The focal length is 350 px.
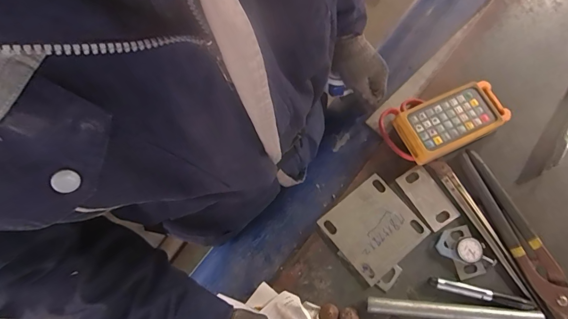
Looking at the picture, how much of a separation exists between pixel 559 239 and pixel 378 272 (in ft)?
0.893

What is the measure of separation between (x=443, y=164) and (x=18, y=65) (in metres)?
0.526

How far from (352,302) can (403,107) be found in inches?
12.59

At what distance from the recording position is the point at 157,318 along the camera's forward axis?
0.371 meters

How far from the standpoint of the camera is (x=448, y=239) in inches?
20.07

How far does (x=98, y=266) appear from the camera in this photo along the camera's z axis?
1.200ft

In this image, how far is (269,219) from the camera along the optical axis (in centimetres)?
56.8

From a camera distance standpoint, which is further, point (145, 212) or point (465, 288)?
point (465, 288)

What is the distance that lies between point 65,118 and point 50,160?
27 millimetres

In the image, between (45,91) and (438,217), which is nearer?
(45,91)

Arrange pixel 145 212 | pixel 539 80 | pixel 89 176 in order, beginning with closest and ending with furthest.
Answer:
pixel 89 176 → pixel 145 212 → pixel 539 80

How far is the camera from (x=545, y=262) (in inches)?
18.71

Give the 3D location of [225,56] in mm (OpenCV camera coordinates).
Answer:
(-32, -57, 204)

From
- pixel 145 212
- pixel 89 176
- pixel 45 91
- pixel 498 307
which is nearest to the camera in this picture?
pixel 45 91

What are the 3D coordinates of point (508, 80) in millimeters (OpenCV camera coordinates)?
(399, -140, 605)

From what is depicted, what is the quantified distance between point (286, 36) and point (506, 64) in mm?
530

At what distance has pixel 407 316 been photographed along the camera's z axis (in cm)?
48.2

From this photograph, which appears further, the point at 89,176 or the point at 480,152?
the point at 480,152

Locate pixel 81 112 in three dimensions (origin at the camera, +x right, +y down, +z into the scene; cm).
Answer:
(-10.3, -2.4, 19.4)

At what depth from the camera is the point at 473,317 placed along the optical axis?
0.458m

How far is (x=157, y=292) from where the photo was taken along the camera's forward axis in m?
0.379

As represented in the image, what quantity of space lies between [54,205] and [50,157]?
0.030m

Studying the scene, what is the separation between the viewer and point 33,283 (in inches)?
13.56
